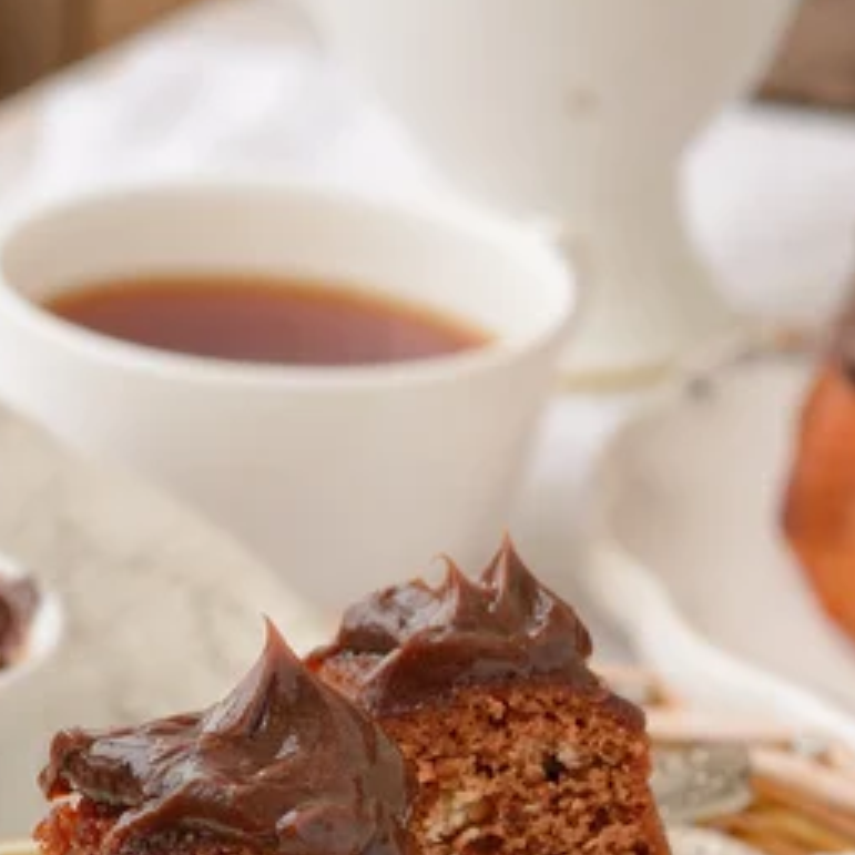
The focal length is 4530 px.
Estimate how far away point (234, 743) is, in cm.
53.6
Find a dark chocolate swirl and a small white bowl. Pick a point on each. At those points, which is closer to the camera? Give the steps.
Dark chocolate swirl: at (251, 770), depth ~ 53.4 cm
Small white bowl: at (267, 420), depth ~ 76.9 cm
Comparison: 53.4 < 76.9
Answer: dark chocolate swirl
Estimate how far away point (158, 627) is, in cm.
72.9
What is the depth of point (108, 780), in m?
0.538
